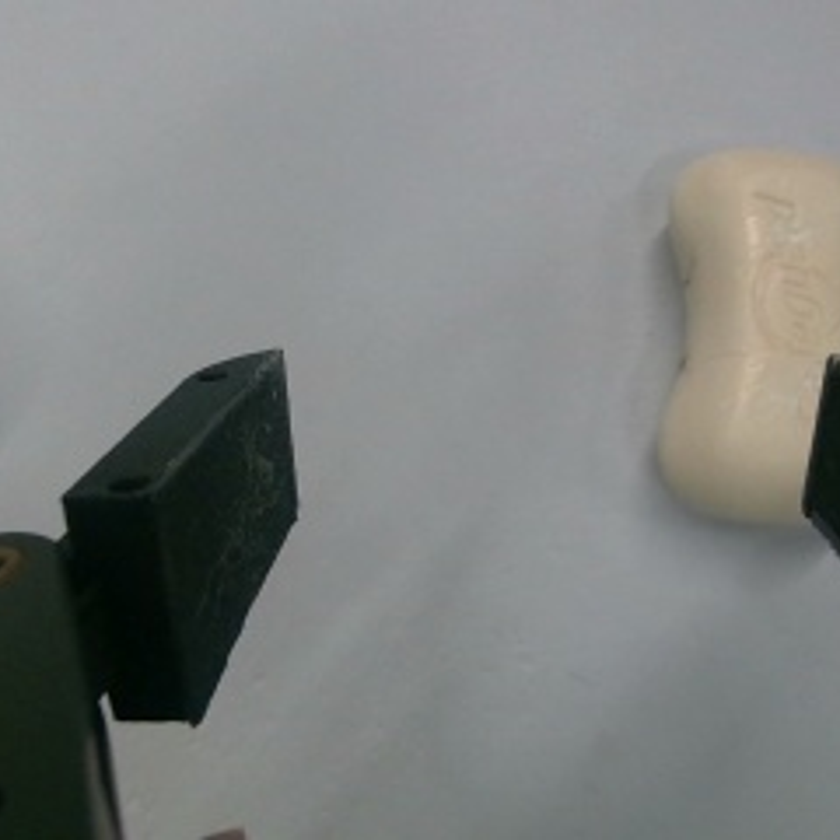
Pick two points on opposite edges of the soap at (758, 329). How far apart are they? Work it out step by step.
True span ≈ 8.8 cm
Endpoints: (735, 520), (781, 152)
Apparent span = sqrt((781 - 735)^2 + (520 - 152)^2) = 371 px
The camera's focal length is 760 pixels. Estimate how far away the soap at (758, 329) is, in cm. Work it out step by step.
Distance from the camera = focal length * true span / apparent span = 760 * 8.8 / 371 = 18.0 cm
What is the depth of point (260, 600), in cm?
18.0
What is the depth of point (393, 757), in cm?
17.3
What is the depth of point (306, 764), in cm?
17.2
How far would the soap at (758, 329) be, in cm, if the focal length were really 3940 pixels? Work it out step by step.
Distance from the camera = focal length * true span / apparent span = 3940 * 8.8 / 371 = 93.5 cm
